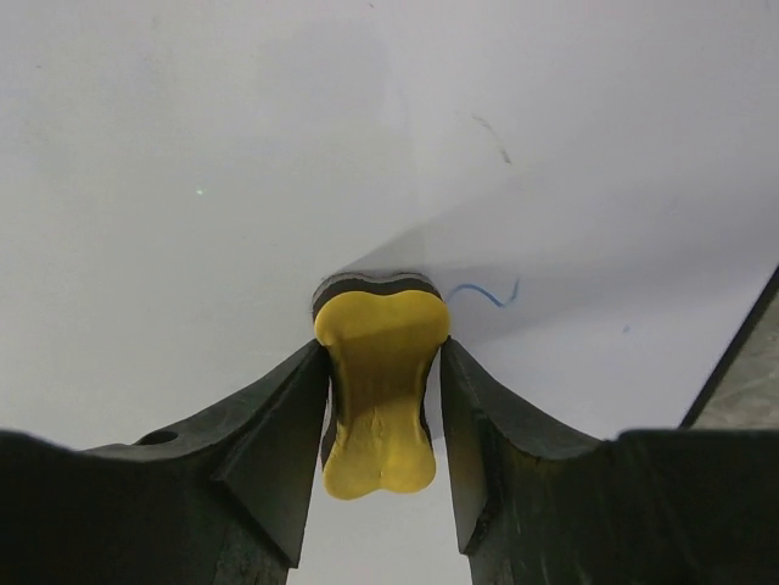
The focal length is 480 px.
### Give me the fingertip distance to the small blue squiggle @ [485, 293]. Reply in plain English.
0.038 meters away.

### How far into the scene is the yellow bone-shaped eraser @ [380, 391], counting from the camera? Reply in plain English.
About 0.139 meters from the camera.

